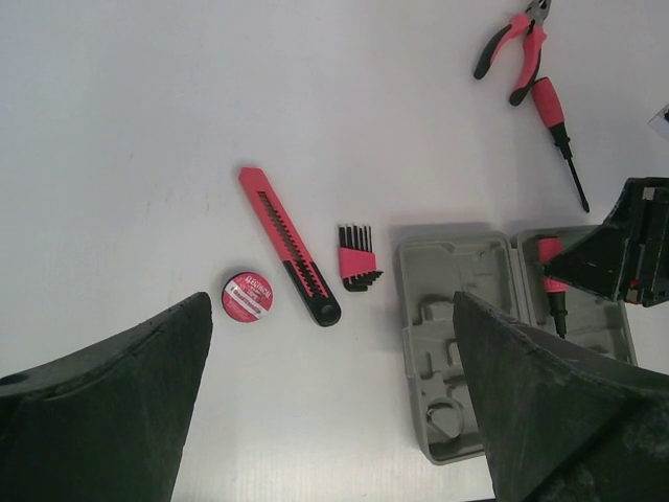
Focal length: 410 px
Question: Counting pixel rows from the top of the image, which of the small round red disc @ (247, 297) or the small thin screwdriver @ (545, 94) has the lower row index?
Answer: The small thin screwdriver

Question: A person faces the camera. To push the small thin screwdriver @ (545, 94) toward the red-and-black utility knife @ (309, 282), which way should they slide it, their right or left?
Answer: Right

Question: If the image were rotated 90 degrees counterclockwise, would the small thin screwdriver @ (545, 94) be above or below the red-and-black utility knife @ (309, 282)?
Answer: Above

